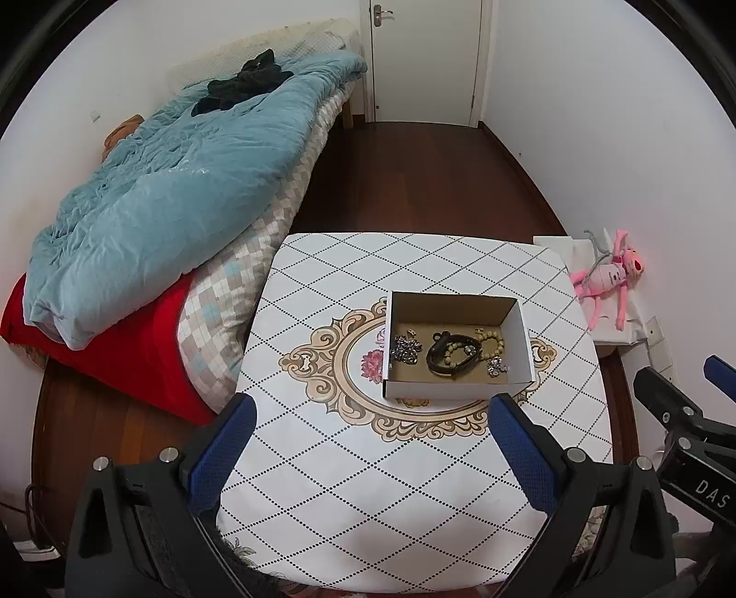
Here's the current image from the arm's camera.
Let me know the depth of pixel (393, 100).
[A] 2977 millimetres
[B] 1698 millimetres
B
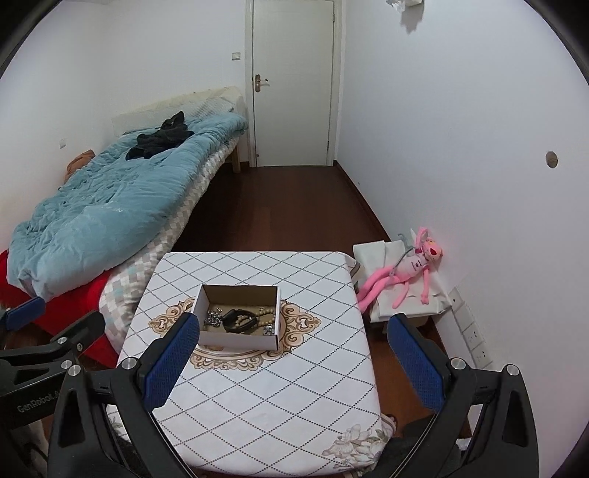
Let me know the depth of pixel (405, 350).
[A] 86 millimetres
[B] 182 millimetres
A
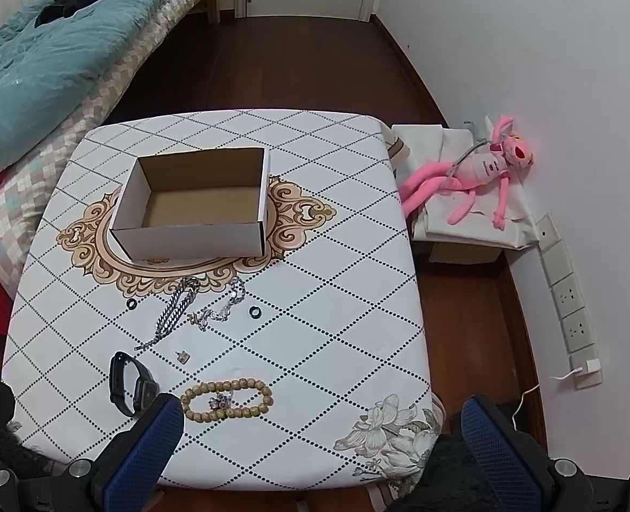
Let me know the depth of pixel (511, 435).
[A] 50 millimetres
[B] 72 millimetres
B
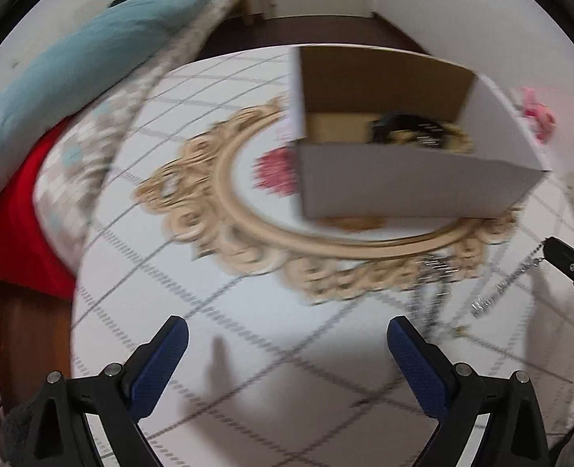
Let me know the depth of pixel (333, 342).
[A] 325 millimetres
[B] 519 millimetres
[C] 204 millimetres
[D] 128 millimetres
D
